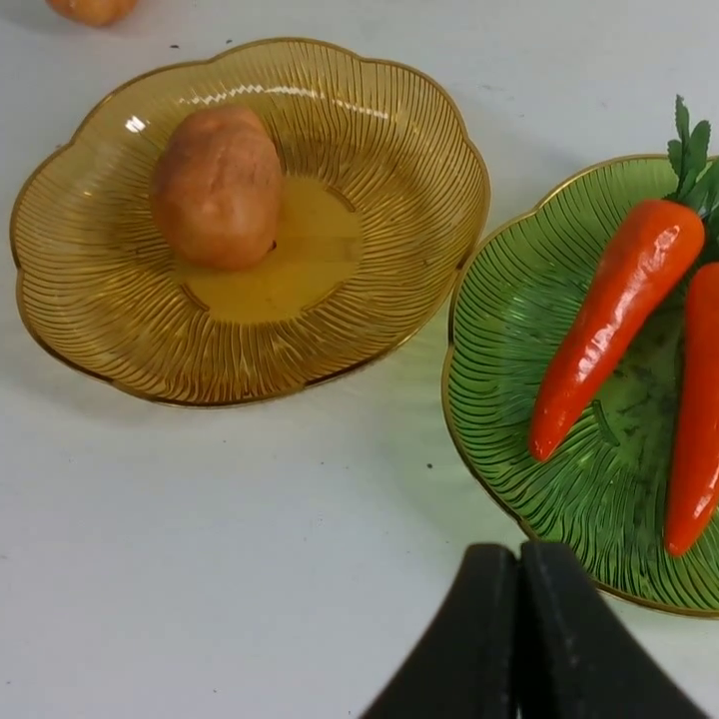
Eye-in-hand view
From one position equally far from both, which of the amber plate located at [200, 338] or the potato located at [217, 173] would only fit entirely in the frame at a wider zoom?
the amber plate
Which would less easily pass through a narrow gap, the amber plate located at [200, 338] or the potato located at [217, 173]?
the amber plate
